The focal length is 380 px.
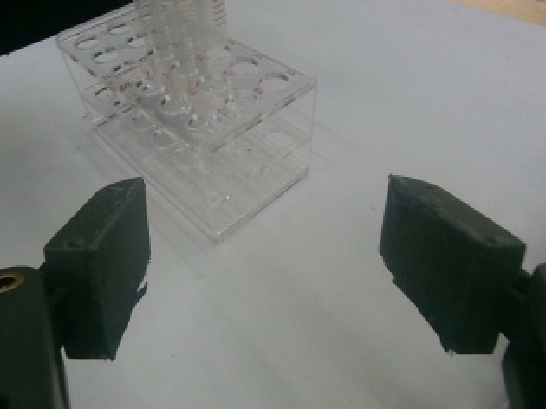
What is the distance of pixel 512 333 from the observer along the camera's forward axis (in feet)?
0.240

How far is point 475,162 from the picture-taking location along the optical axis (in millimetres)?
262

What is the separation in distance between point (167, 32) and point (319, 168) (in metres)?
0.134

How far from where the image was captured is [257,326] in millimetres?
190

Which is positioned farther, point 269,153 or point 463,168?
point 463,168

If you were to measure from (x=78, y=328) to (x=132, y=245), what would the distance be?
0.023 meters

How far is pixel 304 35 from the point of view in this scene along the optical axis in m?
0.370

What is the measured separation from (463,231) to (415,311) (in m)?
0.133

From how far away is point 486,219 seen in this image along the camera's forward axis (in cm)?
8.2

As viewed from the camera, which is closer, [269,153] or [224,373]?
[224,373]

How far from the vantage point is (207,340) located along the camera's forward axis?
0.185 meters

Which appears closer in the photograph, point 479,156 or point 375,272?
point 375,272

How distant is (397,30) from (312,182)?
0.716ft

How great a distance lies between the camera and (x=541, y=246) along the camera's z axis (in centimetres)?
22.1

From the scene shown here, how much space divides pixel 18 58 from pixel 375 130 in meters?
0.351

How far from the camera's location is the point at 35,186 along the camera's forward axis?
24.8 centimetres

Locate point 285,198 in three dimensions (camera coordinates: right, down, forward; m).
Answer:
(0.007, -0.004, 0.242)

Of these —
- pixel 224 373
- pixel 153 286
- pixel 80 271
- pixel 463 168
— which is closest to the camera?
pixel 80 271

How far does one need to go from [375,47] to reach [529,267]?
9.10 inches

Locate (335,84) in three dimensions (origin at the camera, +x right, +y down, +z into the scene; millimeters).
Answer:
(51, -100, 319)

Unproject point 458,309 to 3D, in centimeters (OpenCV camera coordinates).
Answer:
(3.7, 2.1, 7.9)

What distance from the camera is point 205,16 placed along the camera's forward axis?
203mm

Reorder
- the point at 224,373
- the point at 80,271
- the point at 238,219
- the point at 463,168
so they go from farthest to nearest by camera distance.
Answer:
the point at 463,168 > the point at 238,219 > the point at 224,373 > the point at 80,271
